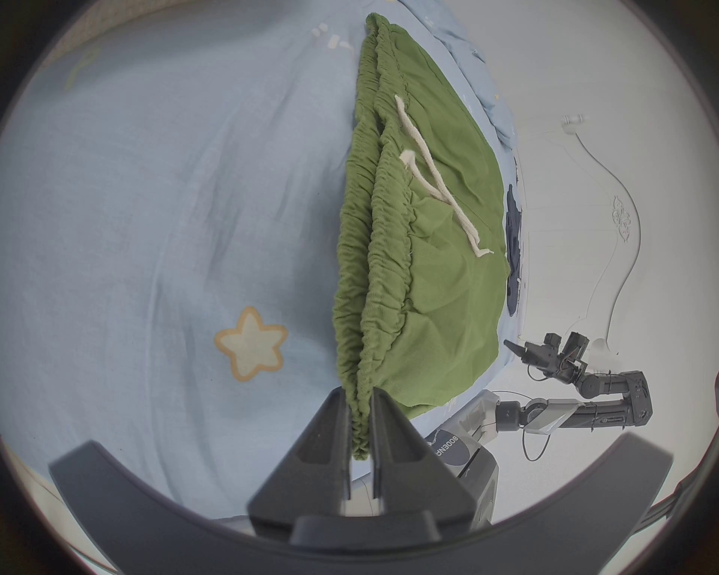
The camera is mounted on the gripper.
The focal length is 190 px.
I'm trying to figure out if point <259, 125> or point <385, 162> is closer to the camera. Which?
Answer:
point <259, 125>
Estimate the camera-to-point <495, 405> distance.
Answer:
40.3 cm
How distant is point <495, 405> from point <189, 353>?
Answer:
62.4 cm
